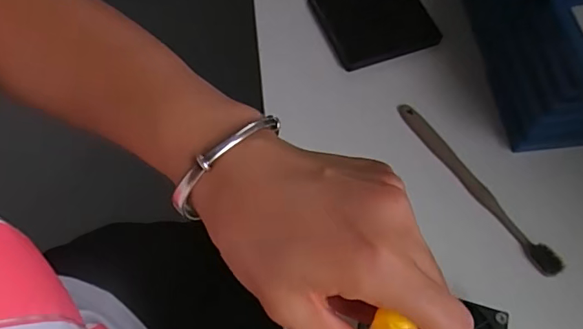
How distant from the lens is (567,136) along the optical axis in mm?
399

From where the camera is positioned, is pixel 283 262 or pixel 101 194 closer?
pixel 283 262

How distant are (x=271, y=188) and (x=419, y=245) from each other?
0.065 metres

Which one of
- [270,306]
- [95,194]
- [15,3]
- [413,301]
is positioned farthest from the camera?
[95,194]

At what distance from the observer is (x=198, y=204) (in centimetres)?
21.7

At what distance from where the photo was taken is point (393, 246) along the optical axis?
193mm

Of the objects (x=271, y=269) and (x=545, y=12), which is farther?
(x=545, y=12)

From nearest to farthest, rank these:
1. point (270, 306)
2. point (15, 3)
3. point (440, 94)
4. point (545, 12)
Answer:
point (270, 306)
point (15, 3)
point (545, 12)
point (440, 94)

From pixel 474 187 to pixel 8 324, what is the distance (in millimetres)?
334

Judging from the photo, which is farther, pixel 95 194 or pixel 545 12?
pixel 95 194

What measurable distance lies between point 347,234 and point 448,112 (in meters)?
0.281

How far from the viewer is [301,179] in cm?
20.9

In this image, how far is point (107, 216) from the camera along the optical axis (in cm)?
62.3

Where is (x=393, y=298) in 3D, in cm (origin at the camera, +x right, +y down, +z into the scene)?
(3.8, 5.0, 18.9)

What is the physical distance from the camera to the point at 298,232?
19.6 centimetres

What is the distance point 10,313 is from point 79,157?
1.164 ft

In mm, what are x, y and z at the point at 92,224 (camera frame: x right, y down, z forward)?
(-252, 76, 630)

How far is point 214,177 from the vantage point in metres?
0.214

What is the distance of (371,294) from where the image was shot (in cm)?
18.9

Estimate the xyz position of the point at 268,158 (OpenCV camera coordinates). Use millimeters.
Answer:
(-10, -2, 216)

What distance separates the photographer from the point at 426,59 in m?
0.462

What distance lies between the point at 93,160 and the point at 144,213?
9.3cm

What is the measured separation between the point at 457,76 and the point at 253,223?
0.306 meters
